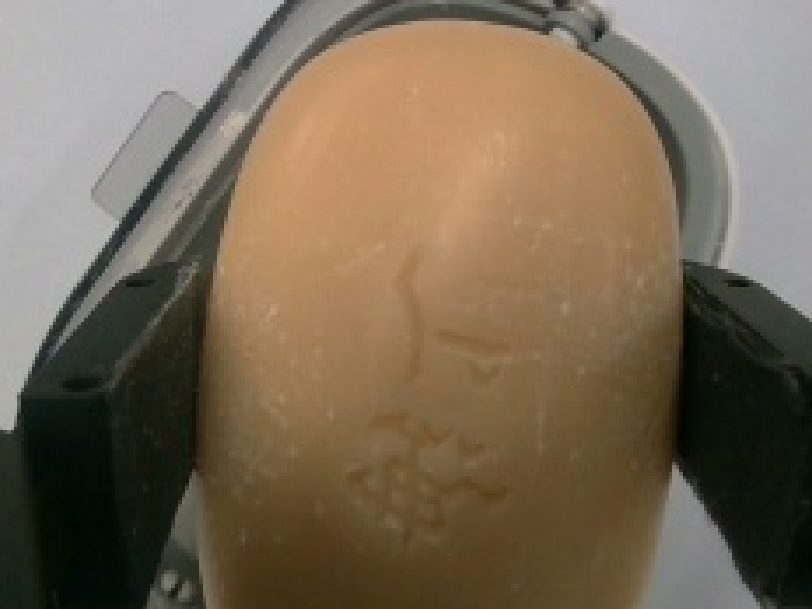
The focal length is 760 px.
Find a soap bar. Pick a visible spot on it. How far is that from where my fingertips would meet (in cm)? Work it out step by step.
Where the fingertips would meet: pixel (415, 299), depth ~ 10.8 cm
Soap bar: pixel (439, 351), depth ~ 8.0 cm
Ahead = object depth - fingertip depth = 8.0 - 10.8 = -2.8 cm
Right of the fingertips ~ 0.1 cm
Down from the fingertips ~ 0.7 cm
Distance = sqrt(ahead**2 + right**2 + down**2) = sqrt((-2.8)**2 + 0.1**2 + 0.7**2) = 2.9 cm
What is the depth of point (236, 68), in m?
0.17
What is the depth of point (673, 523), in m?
0.17
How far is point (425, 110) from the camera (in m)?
0.09
